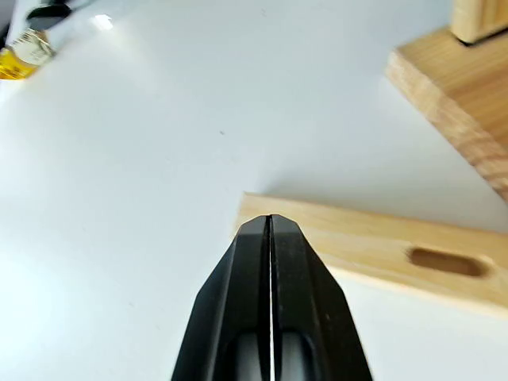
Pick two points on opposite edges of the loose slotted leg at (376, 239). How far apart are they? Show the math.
True size ≈ 3.2 cm
Edge pixels: (370, 278), (381, 213)
Size in pixels = √((381 − 370)² + (278 − 213)²) = 66 px
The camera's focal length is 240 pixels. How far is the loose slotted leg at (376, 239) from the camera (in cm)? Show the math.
Distance = focal length × true size / size in pixels = 240 × 3.2 / 66 = 11.6 cm
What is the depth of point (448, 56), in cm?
14.5
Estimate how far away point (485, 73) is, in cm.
13.3
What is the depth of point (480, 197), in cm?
12.3
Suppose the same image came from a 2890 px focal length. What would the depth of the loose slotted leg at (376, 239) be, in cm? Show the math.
Distance = focal length × true size / size in pixels = 2890 × 3.2 / 66 = 140.1 cm
